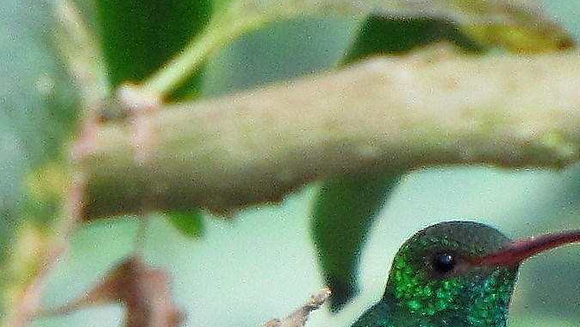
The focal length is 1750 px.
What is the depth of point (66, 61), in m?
0.163
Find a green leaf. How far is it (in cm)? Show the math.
Pixel: (366, 189)
Endpoints: (332, 306), (408, 19)
Size in the image = sqrt((408 - 332)^2 + (306 - 19)^2) = 297 px
Real size ≈ 5.1 cm
Distance = focal length * real size / size in the image = 1750 * 5.1 / 297 = 30.1 cm
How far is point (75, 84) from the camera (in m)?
0.163
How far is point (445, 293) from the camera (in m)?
0.346
